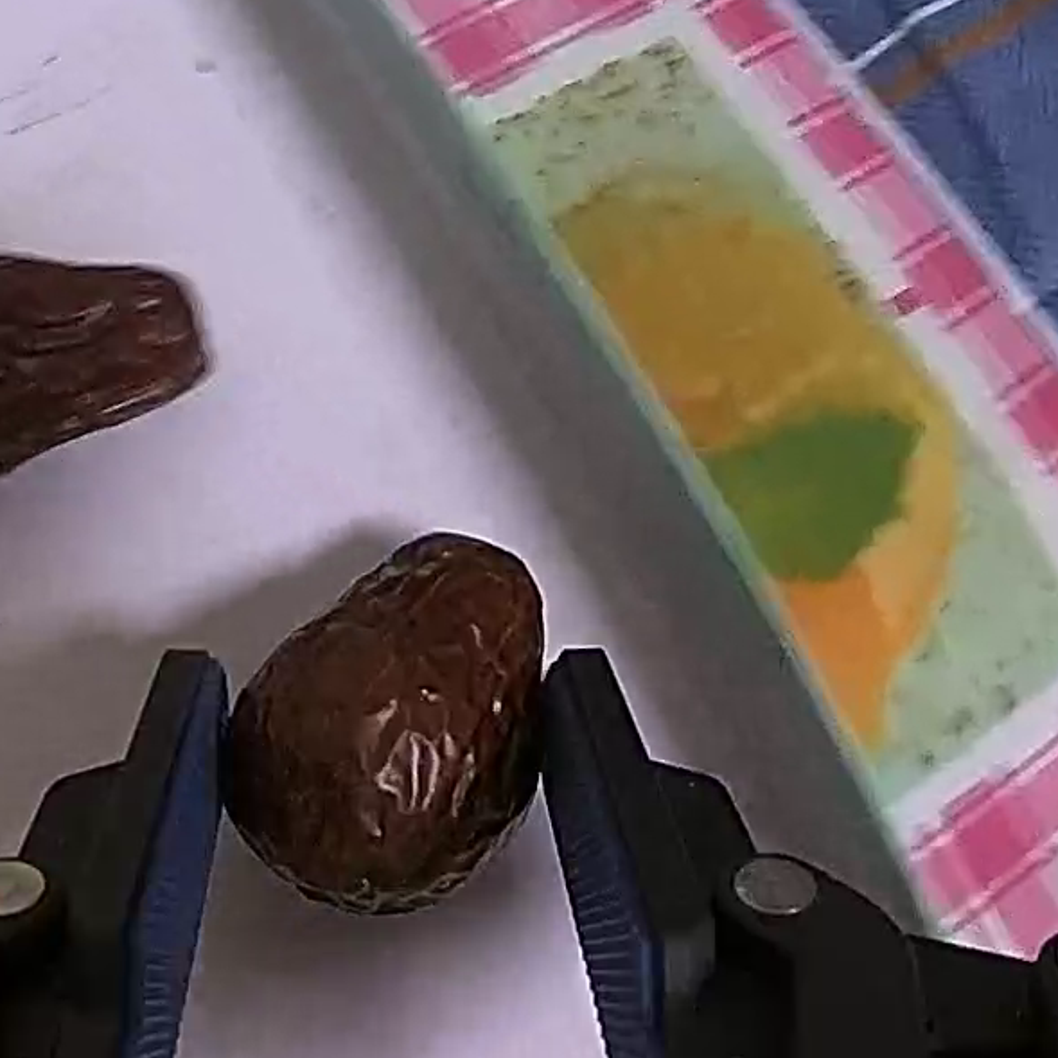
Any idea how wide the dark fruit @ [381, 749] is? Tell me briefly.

Around 4.0 cm, I'd say.

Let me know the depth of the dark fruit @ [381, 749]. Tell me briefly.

The depth is 10.2 cm.

